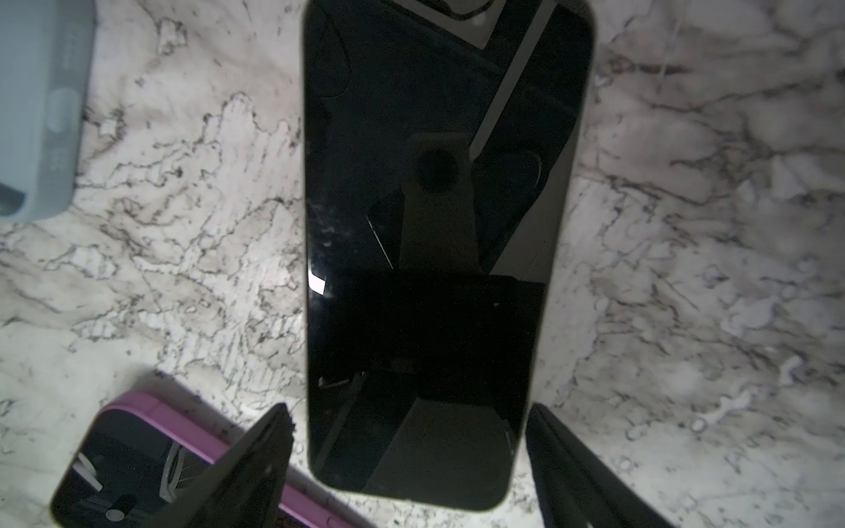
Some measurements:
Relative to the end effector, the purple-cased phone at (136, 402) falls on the left.
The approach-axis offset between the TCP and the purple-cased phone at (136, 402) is 0.9 centimeters.
